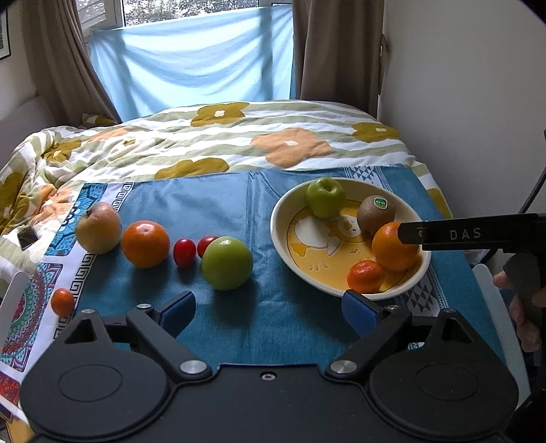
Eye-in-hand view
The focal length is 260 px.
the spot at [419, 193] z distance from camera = 38.3 cm
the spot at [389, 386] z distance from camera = 5.0 cm
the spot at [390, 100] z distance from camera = 116.5 cm
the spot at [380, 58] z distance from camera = 108.7 cm
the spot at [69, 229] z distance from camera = 35.3 cm
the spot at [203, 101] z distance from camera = 145.9 cm
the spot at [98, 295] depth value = 26.9 cm
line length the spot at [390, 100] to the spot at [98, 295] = 152.8 cm
